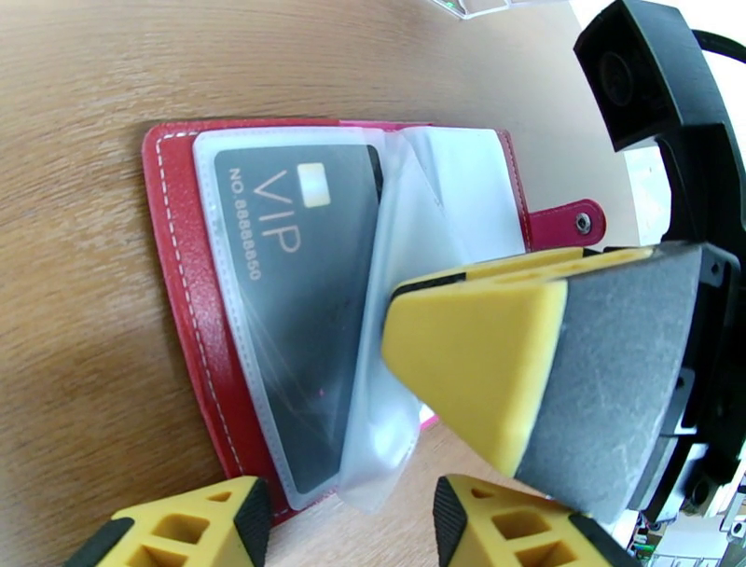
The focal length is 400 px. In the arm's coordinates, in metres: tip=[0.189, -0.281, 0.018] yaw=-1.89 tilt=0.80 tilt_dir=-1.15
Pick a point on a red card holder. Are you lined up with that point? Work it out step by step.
Red card holder: at (172, 242)
Spot straight below the gripper: (336, 470)
Error right in the image ~ -0.042 m
Error up in the image ~ 0.059 m
Image right, in the arm's axes = (cos(yaw), sin(yaw)) = (cos(-1.89), sin(-1.89)) = (-0.314, -0.949)
Image up, in the arm's axes = (-sin(yaw), cos(yaw)) = (0.949, -0.314)
Move = error right * image right + error up * image up = -0.042 * (-0.314, -0.949) + 0.059 * (0.949, -0.314) = (0.069, 0.021) m
Goal = tip + move = (0.189, -0.281) + (0.069, 0.021) = (0.258, -0.260) m
Length of the move = sqrt(0.069**2 + 0.021**2) = 0.072 m
Lined up (within 0.02 m)? 0.072 >= 0.02, so no
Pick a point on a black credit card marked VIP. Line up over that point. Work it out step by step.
Black credit card marked VIP: at (298, 308)
Spot straight below the gripper: (336, 470)
Error right in the image ~ -0.011 m
Error up in the image ~ 0.045 m
Image right, in the arm's axes = (cos(yaw), sin(yaw)) = (cos(-1.89), sin(-1.89)) = (-0.314, -0.949)
Image up, in the arm's axes = (-sin(yaw), cos(yaw)) = (0.949, -0.314)
Move = error right * image right + error up * image up = -0.011 * (-0.314, -0.949) + 0.045 * (0.949, -0.314) = (0.046, -0.004) m
Goal = tip + move = (0.189, -0.281) + (0.046, -0.004) = (0.235, -0.285) m
Length of the move = sqrt(0.046**2 + (-0.004)**2) = 0.046 m
Lined up before moving (within 0.02 m)? 0.046 >= 0.02, so no
